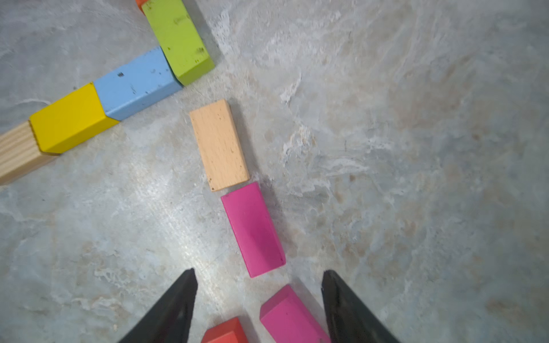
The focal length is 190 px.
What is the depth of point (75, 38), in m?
0.168
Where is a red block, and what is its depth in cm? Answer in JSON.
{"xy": [233, 330], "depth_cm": 14.1}
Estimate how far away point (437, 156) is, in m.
0.150
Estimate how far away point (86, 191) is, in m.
0.166
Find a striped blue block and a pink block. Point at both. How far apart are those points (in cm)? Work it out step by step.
Striped blue block: pixel (141, 82), depth ≈ 14.8 cm
Pink block: pixel (258, 241), depth ≈ 14.2 cm
Gap across the image ≈ 14.3 cm
Depth gap = 14.8 - 14.2 = 0.6 cm
Distance = √(gap across the image² + depth gap²) = √(14.3² + 0.6²) = 14.3 cm
